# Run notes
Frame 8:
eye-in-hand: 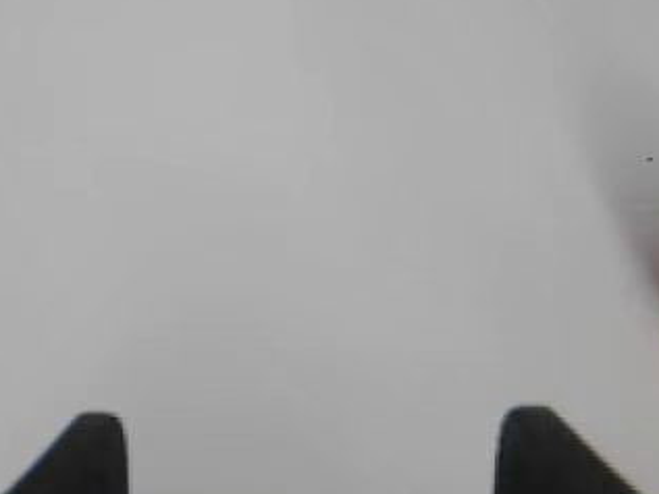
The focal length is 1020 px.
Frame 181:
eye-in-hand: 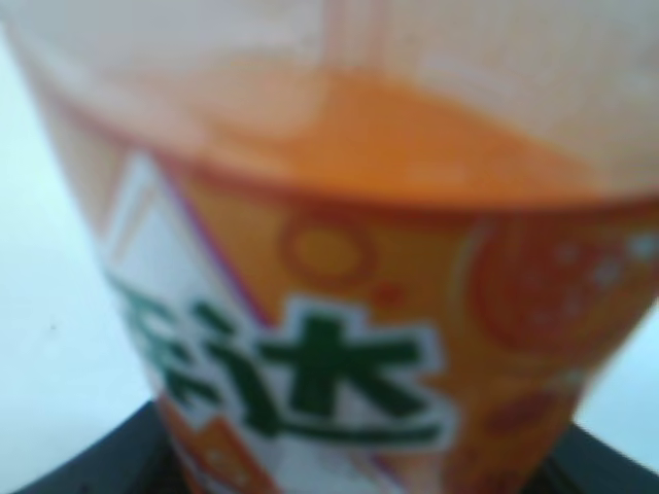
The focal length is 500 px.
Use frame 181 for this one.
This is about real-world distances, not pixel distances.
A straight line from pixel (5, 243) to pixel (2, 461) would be 11.0 cm long.
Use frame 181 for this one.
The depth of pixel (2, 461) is 17.1 cm.
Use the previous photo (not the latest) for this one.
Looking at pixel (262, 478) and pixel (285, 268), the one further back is pixel (285, 268).
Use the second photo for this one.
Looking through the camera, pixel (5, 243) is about 24.2 cm away.
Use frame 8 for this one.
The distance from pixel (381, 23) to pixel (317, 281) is 19.4 cm.
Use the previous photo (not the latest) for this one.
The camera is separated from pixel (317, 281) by 46.0 cm.
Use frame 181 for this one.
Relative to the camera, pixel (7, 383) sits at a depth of 19.2 cm.
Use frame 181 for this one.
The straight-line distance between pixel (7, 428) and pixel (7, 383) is 1.9 cm.
